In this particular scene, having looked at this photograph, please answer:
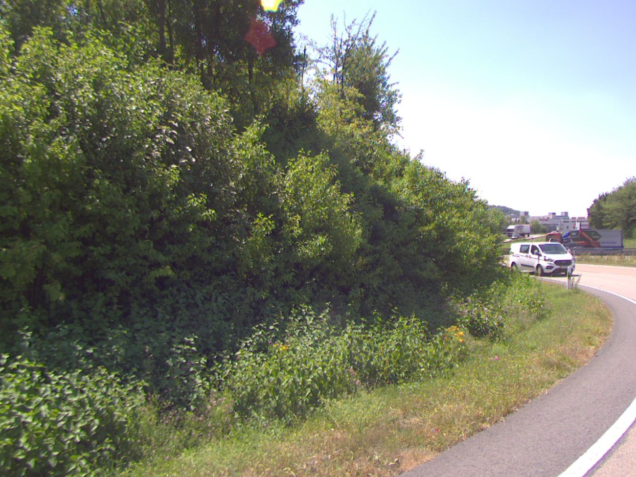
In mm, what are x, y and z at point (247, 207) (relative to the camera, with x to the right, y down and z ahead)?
(-1246, -530, 8574)

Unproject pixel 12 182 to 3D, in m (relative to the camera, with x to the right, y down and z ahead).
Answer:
(-3.41, -0.60, 5.45)

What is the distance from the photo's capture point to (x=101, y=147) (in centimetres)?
632

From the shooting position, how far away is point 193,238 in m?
6.52

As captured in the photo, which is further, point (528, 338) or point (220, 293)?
point (528, 338)

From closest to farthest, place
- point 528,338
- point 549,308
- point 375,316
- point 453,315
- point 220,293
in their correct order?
point 220,293 → point 375,316 → point 528,338 → point 453,315 → point 549,308

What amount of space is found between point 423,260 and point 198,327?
8.74 m

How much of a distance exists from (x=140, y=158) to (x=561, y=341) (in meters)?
7.51

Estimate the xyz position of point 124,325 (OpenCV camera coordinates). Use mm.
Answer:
(-2351, 1023, 5890)

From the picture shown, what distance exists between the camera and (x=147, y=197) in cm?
638

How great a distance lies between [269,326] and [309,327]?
0.60m

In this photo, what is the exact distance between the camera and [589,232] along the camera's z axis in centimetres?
6335

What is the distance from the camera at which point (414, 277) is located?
11.4 metres

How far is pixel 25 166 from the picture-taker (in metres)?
5.14

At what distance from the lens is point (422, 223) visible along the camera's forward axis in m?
12.9

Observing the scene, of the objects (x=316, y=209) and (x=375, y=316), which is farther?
(x=316, y=209)

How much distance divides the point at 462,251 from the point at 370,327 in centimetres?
501

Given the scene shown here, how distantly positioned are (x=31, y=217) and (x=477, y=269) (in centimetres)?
1297

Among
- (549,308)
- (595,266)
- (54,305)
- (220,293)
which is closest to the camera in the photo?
(54,305)

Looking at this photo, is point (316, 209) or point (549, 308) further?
point (549, 308)

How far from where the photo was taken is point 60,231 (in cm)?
529

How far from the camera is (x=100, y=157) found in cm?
636

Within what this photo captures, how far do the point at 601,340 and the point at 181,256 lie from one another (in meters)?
7.47
